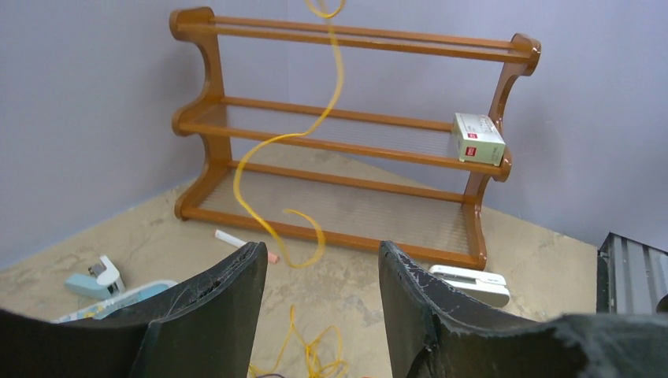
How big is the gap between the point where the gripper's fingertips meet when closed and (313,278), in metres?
0.348

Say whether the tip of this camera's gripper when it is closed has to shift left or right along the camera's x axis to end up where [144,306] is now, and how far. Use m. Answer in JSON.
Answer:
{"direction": "left", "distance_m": 0.037}

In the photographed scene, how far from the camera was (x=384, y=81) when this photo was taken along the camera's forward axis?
28.36 inches

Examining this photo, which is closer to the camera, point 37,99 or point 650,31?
point 37,99

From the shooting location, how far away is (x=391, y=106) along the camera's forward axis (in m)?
0.735

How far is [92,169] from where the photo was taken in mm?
524

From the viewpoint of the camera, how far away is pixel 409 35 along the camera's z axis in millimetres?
500

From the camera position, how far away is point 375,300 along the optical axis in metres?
0.456

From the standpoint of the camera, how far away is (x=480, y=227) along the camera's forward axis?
53.4 cm

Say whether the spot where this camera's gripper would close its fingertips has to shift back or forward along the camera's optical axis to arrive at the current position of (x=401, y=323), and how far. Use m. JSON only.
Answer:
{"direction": "back", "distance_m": 0.051}

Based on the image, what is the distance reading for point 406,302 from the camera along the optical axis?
0.091m

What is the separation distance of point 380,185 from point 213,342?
59.1 centimetres

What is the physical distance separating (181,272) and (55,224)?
221mm

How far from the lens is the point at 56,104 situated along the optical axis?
0.455 m

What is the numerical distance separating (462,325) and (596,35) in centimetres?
63.1

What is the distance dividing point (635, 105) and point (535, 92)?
0.139 meters

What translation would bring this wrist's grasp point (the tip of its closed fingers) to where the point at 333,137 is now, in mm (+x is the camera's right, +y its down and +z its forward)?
(-1, -110, 381)

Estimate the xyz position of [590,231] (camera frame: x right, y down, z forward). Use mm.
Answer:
(464, 73, 619)

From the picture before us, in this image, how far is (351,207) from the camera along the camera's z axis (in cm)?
61.7

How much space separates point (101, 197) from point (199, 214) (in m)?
0.165

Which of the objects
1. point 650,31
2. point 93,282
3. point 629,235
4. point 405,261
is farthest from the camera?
point 629,235

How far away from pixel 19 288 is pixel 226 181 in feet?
1.091

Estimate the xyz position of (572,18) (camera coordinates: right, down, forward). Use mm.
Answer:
(356, -265, 511)

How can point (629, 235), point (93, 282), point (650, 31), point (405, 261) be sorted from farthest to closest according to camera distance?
point (629, 235), point (650, 31), point (93, 282), point (405, 261)

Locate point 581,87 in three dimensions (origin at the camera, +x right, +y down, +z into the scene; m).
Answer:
(0.392, -0.170, 0.540)

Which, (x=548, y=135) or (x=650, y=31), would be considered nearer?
(x=650, y=31)

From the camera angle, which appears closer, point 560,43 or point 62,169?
point 62,169
